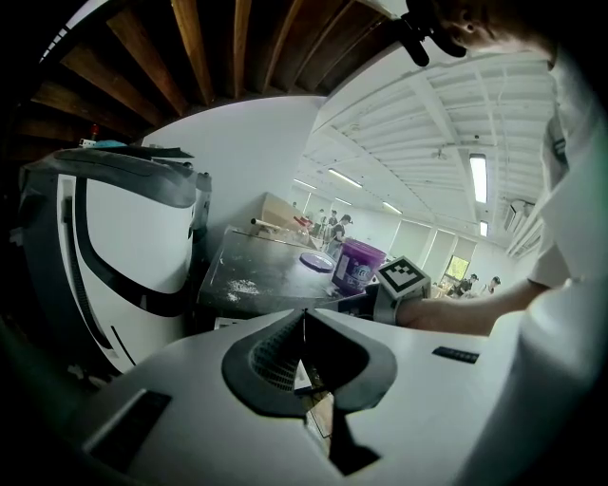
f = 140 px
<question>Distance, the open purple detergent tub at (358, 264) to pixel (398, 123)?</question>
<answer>216 centimetres</answer>
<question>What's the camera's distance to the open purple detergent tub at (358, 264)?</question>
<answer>44 centimetres</answer>
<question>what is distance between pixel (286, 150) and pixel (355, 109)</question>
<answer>116 centimetres</answer>
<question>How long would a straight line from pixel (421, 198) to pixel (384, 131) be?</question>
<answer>281 centimetres</answer>
